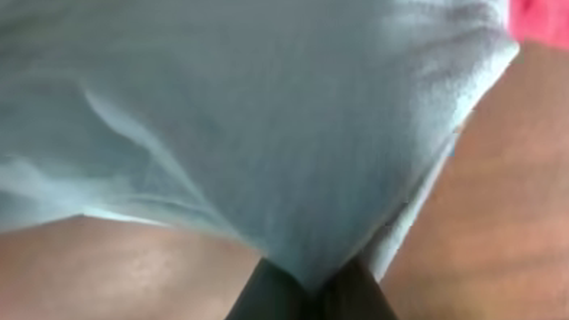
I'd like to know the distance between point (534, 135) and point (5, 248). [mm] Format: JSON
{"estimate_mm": 482}
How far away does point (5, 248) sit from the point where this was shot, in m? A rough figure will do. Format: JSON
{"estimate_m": 0.48}
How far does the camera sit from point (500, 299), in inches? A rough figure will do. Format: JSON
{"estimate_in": 12}
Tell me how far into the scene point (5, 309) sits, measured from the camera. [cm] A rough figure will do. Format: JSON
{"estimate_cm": 51}
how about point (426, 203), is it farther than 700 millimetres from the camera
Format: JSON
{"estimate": false}
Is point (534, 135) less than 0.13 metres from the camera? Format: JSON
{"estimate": false}
